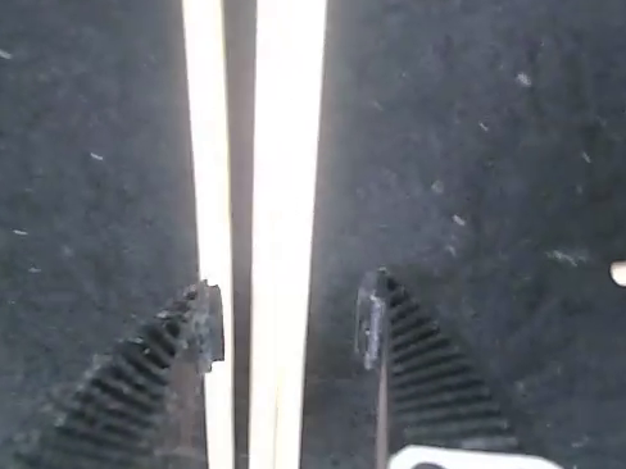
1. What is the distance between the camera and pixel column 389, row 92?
12.5 cm.
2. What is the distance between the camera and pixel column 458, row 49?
12.3 cm.
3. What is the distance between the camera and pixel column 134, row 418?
9.1 cm.
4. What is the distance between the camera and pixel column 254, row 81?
11.7 cm.
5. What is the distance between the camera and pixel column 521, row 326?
15.4 cm.
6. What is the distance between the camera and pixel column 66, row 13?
11.2 cm.
